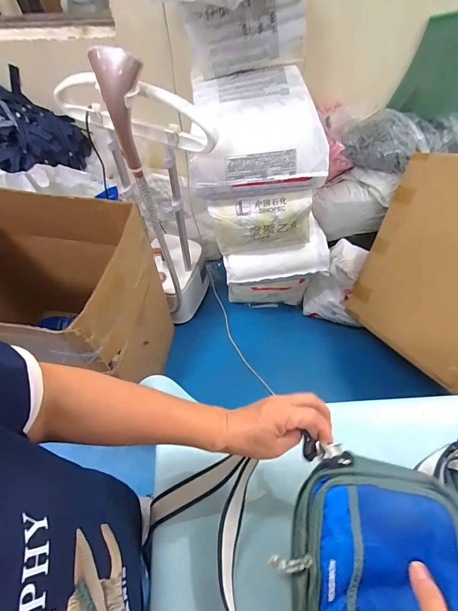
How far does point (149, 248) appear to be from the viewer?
3.131 ft

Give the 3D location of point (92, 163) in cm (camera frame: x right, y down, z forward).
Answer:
(-49.7, -51.7, 120.1)

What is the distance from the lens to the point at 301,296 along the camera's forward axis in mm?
1383

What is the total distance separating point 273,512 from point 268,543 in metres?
0.04

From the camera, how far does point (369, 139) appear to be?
1.13 m

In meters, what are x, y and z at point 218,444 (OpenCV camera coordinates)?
(-0.011, 0.149, 0.353)

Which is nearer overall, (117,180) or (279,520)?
(279,520)

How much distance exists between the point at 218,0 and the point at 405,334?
1.11 meters

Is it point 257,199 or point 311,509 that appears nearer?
point 311,509

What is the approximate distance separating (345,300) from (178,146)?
2.712ft

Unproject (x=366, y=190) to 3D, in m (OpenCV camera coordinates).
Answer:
(0.482, -0.401, 1.154)

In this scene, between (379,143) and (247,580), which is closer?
(247,580)

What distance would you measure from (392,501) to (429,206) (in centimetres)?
97.7

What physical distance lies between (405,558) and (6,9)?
1.55 m

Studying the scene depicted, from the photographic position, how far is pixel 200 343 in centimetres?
132.6

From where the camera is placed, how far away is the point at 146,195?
951mm

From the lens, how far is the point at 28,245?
3.344 feet

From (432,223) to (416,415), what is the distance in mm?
772

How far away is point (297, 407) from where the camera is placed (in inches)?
14.17

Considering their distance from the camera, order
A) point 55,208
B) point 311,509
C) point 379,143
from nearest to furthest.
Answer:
point 311,509
point 55,208
point 379,143

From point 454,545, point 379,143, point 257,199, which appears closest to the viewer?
point 454,545

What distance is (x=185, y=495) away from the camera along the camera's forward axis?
1.407ft

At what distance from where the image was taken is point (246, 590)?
0.40m
